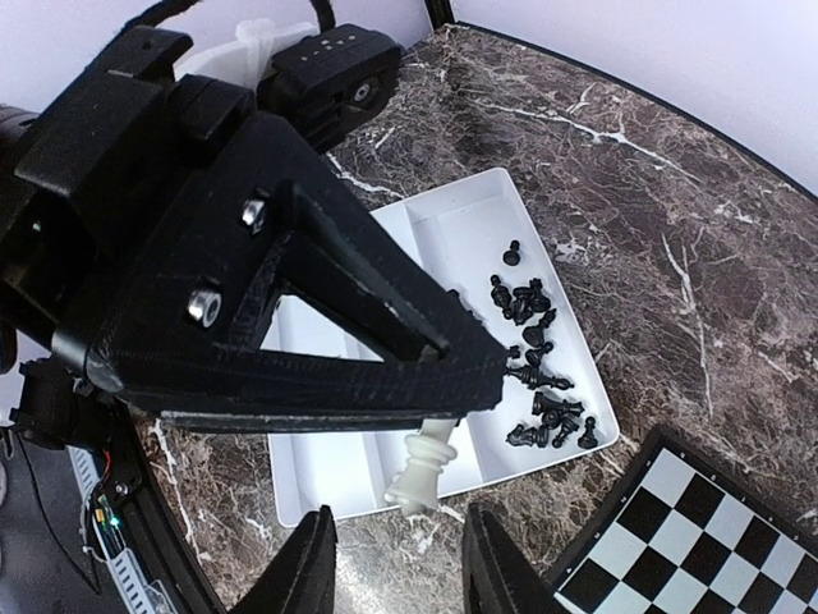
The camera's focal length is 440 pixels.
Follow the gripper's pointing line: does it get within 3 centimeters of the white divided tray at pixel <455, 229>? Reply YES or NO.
NO

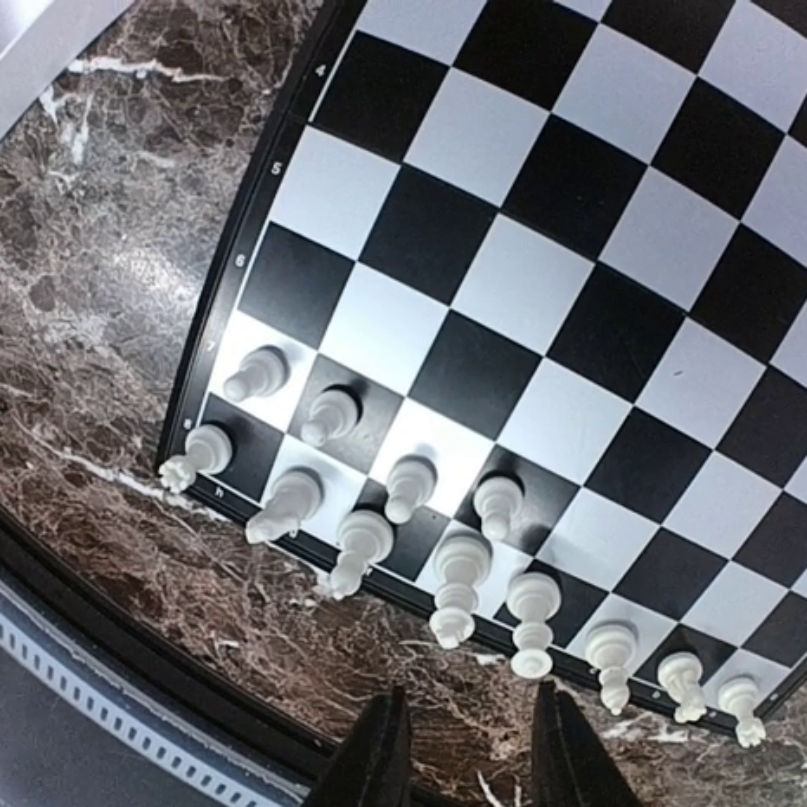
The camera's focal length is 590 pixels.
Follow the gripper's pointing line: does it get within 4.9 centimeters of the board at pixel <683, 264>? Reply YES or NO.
NO

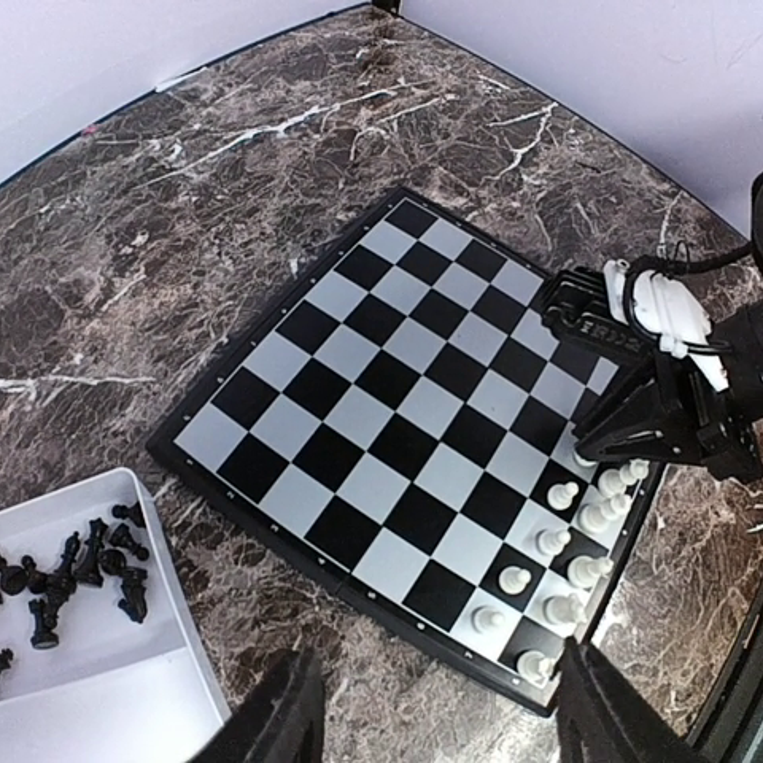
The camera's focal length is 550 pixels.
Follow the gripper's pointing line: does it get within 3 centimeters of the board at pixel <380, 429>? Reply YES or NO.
NO

